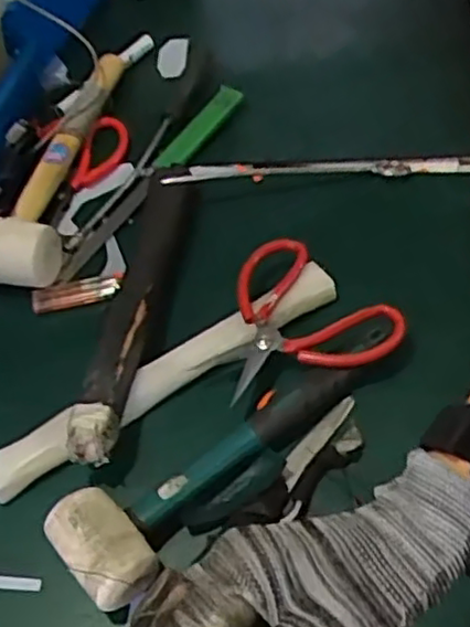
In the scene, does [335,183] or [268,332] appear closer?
[268,332]

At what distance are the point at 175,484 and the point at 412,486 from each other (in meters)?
0.227

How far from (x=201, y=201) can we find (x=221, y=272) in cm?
6.4

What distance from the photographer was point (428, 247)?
0.683m

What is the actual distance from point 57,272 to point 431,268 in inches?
13.24

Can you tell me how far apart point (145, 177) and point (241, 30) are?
284 mm

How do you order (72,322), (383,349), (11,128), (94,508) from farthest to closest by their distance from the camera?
1. (11,128)
2. (72,322)
3. (383,349)
4. (94,508)

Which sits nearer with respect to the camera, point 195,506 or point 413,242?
point 195,506

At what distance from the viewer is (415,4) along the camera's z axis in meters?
0.967

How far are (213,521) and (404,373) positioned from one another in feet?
0.598

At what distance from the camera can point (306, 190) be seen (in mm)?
677

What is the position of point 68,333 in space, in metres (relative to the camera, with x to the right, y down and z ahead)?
(-0.141, 0.018, 0.644)

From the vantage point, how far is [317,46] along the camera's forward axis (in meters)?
0.941

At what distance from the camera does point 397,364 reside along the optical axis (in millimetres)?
563

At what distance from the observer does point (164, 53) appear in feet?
2.577

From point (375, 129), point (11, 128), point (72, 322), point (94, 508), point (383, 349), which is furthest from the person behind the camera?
point (375, 129)

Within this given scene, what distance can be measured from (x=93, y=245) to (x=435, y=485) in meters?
0.441

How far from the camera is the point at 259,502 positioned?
494 mm

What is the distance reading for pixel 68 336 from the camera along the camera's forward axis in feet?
2.115

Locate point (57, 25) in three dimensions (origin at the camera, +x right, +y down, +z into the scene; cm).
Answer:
(-16.7, -27.0, 73.7)

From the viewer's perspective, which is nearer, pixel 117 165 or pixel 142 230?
pixel 142 230

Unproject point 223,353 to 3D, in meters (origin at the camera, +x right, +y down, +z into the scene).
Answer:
(-0.009, 0.030, 0.562)

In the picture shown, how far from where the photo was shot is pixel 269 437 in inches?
20.50
